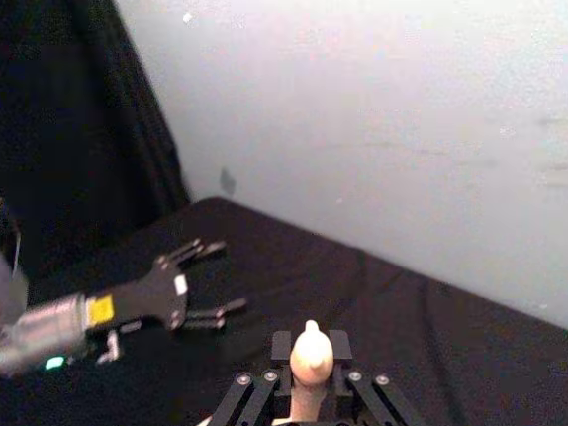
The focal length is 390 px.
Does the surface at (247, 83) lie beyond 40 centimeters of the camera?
Yes
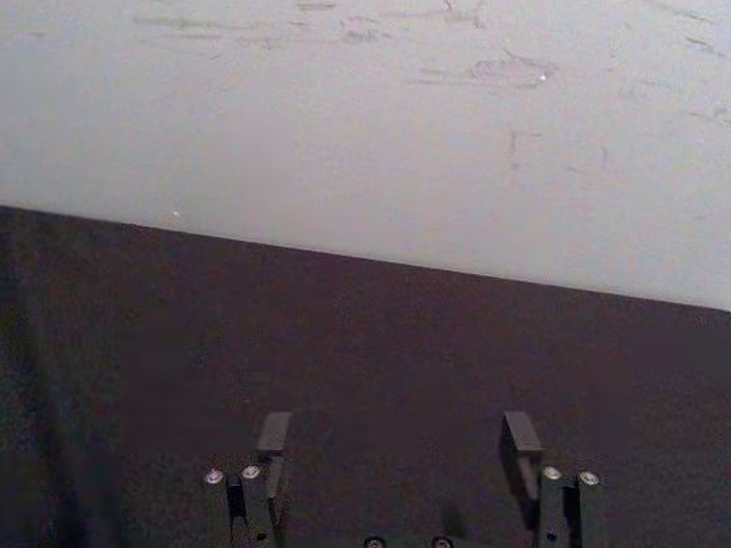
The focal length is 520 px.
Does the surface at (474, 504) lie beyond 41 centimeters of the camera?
No
